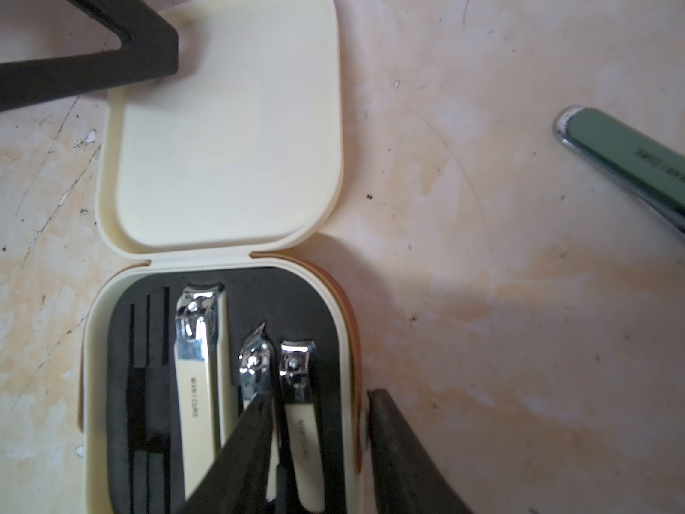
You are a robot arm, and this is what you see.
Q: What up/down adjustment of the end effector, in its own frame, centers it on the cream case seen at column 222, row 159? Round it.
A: 7 centimeters up
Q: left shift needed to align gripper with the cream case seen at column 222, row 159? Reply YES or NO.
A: YES
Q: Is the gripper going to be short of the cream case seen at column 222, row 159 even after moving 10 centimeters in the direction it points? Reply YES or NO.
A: NO
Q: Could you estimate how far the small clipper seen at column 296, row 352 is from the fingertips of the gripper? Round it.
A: roughly 2 centimeters
